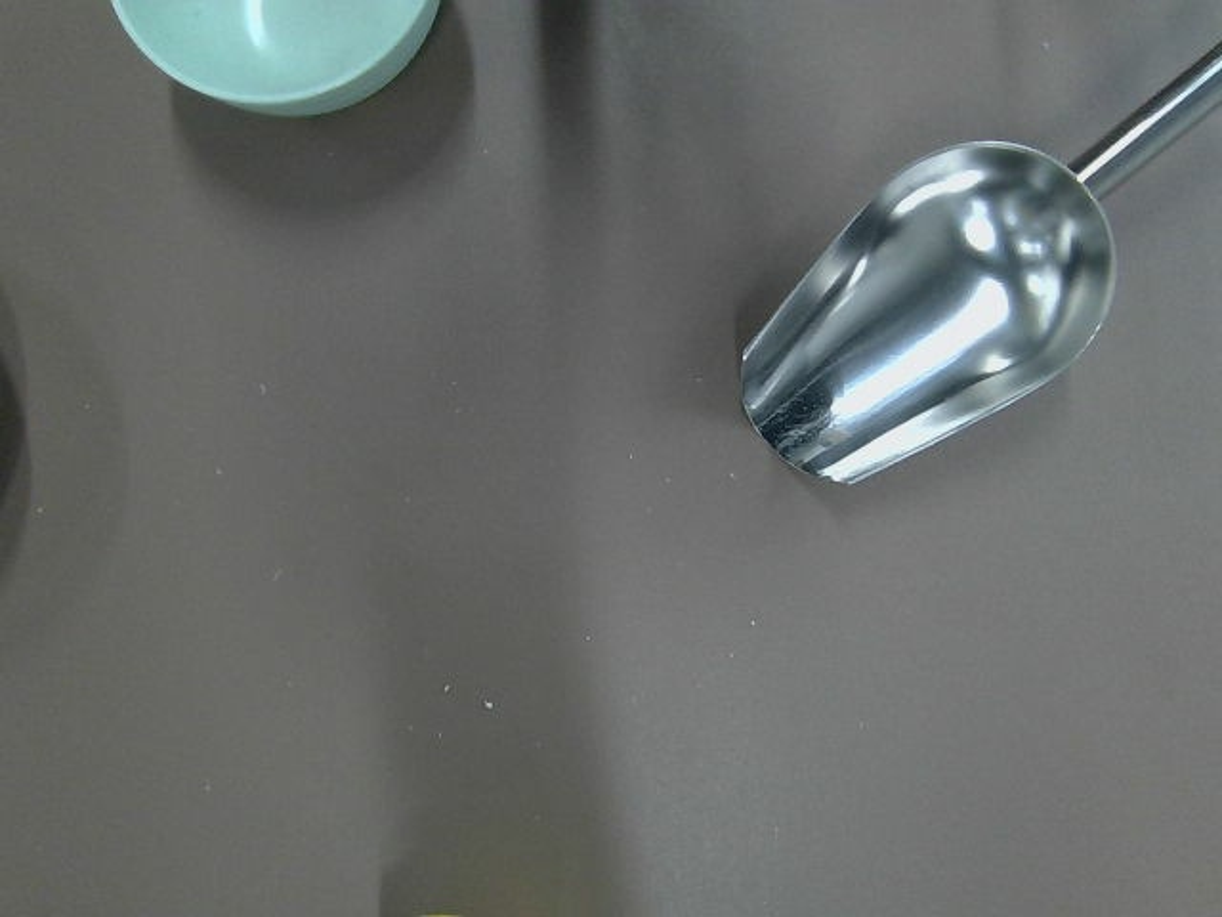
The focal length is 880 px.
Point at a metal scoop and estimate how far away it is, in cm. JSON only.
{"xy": [934, 314], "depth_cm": 35.0}
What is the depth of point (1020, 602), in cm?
37.2
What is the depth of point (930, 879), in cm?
37.2
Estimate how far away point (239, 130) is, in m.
0.39
